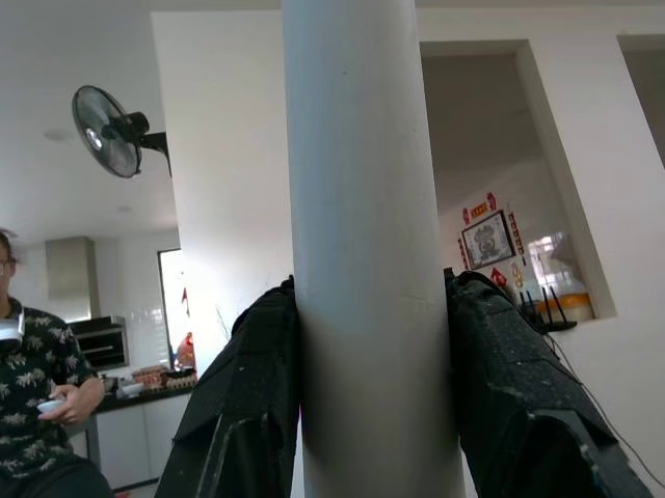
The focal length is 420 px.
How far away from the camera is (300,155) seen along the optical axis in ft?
0.281

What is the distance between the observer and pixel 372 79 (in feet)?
0.262

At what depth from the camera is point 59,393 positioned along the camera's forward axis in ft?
3.511

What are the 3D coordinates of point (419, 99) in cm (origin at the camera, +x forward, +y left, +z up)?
(8.4, -1.7, 2.9)

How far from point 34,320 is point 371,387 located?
1.331 m

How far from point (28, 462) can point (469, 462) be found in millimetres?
1354

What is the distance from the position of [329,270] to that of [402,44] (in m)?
0.047

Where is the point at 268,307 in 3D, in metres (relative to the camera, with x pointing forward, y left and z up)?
(0.082, 0.012, -0.013)

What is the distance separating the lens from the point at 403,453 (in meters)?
0.076

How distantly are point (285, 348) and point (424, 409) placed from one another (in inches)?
1.10

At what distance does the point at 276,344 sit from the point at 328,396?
0.016 m

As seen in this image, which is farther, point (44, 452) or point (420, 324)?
point (44, 452)

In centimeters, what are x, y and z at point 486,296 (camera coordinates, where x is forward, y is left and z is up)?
(8.2, -3.0, -1.0)

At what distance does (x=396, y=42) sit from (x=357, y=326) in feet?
0.182

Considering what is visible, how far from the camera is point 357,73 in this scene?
0.080 m

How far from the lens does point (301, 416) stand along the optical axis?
0.086 m

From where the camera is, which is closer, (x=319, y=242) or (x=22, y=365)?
(x=319, y=242)

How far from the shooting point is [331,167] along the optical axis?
0.080 m

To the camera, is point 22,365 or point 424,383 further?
point 22,365

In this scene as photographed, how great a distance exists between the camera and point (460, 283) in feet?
0.296

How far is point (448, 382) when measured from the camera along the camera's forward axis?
0.081m
